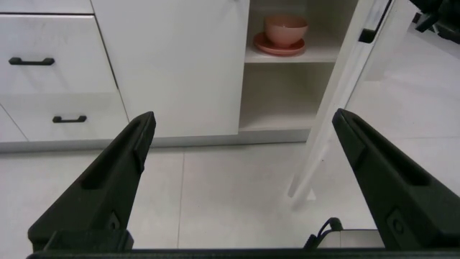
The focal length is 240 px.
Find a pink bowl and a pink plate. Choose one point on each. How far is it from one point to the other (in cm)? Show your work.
Pink bowl: at (288, 29), depth ≈ 72.0 cm
Pink plate: at (262, 43), depth ≈ 76.8 cm
Difference in the image plane ≈ 7.7 cm
Depth difference = 76.8 - 72.0 = 4.8 cm
Straight-line distance = √(difference in the image plane² + depth difference²) = √(7.7² + 4.8²) = 9.1 cm
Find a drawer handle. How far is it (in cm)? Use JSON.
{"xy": [15, 61], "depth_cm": 62.8}
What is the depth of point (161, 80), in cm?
72.1
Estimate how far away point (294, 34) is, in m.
0.736
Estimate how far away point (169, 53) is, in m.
0.668
